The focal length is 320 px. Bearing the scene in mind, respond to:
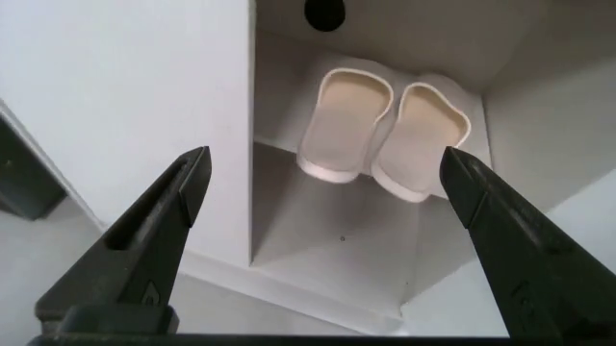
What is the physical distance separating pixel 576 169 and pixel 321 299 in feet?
1.11

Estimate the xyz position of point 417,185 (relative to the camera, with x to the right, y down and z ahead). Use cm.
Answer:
(11.3, 1.3, 32.1)

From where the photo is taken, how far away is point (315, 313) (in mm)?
450

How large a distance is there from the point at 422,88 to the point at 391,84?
3.6 centimetres

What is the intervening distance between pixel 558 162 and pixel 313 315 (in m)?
0.35

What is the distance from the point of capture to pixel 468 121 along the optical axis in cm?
35.1

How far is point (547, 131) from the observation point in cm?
28.4

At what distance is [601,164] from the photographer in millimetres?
217

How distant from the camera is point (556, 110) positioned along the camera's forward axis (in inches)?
11.07

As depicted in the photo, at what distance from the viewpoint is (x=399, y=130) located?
0.35m

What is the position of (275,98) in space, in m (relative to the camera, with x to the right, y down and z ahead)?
(-0.038, -0.090, 0.385)

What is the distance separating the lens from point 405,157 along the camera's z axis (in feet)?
1.10

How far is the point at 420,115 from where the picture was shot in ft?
1.20

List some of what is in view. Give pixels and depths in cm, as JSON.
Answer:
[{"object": "white slippers", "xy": [417, 144], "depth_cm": 34.6}]

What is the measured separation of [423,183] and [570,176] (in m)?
0.12

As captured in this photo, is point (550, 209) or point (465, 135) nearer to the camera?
point (550, 209)
